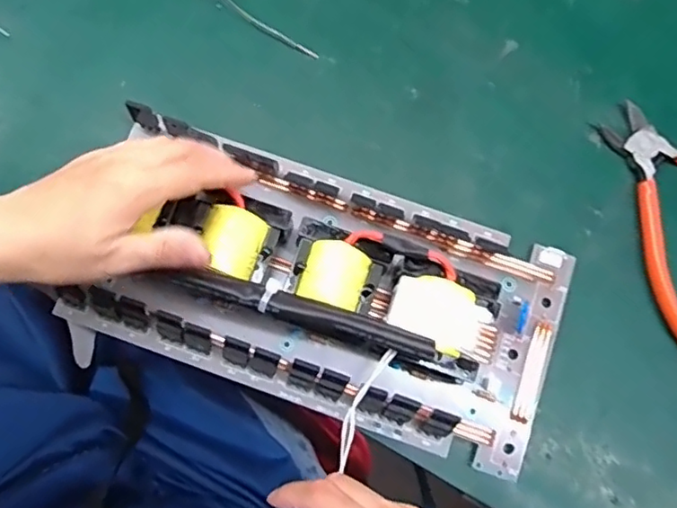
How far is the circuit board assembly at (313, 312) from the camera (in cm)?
33.6
